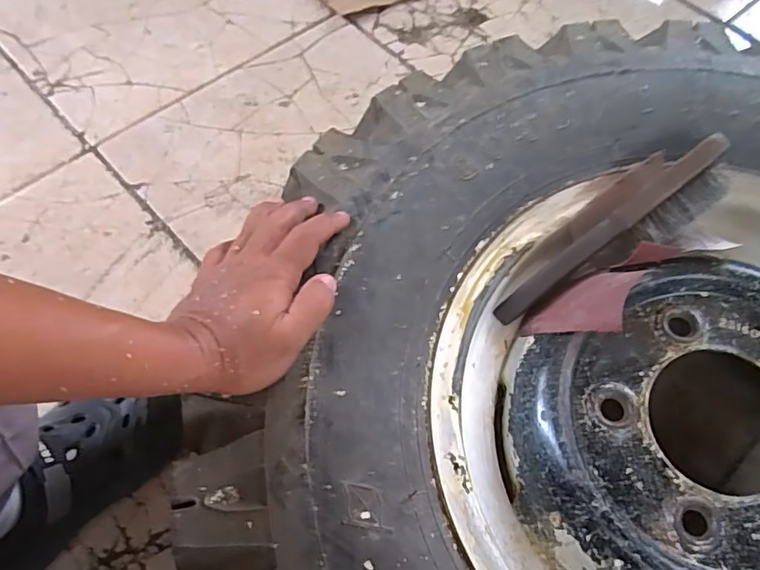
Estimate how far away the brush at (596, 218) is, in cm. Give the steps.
Edges: (492, 314), (719, 134)
Actual span across the line of sight ≈ 24.3 cm
Span in pixels = √((719 − 492)² + (314 − 134)²) = 290 px
Focal length ≈ 560 px
Depth = focal length × actual span ÷ span in pixels = 560 × 24.3 ÷ 290 = 46.9 cm
